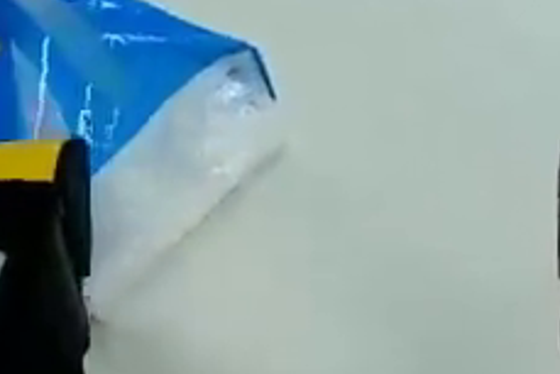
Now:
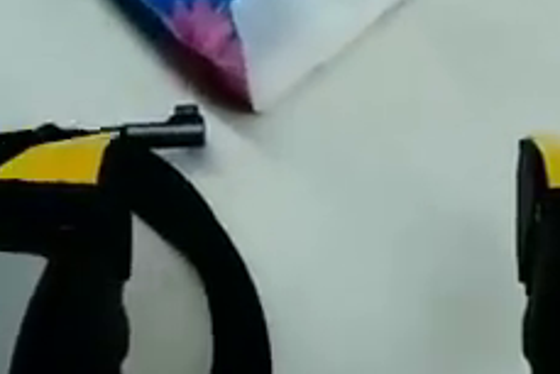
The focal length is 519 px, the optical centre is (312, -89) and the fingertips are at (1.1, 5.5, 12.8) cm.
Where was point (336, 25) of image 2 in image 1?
[170, 220]
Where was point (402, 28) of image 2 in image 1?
[256, 198]
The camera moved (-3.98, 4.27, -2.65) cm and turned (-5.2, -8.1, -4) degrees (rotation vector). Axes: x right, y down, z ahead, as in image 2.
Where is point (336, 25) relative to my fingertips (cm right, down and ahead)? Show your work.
Match in image 1: (170, 220)
Lens distortion: too large to triangulate
Depth ≈ 18.2 cm
Right of the camera = (x - centre x) * depth / focal length = (336 - 312) * 18.2 / 519 = 0.8 cm
Down from the camera = (y - centre y) * depth / focal length = (25 - (-89)) * 18.2 / 519 = 4.0 cm
Offset = (right, down, depth) - fingertips = (0.8, 4.0, 18.2) - (1.1, 5.5, 12.8) = (-0.3, -1.5, 5.4) cm
Between the fingers? no
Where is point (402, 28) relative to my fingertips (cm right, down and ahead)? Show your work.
Match in image 1: (256, 198)
Lens distortion: too large to triangulate
Depth ≈ 20.0 cm
Right of the camera ≈ 3.6 cm
Down from the camera ≈ 4.6 cm
Offset = (right, down, depth) - fingertips = (3.6, 4.6, 20.0) - (1.1, 5.5, 12.8) = (2.5, -0.9, 7.2) cm
Between the fingers? no
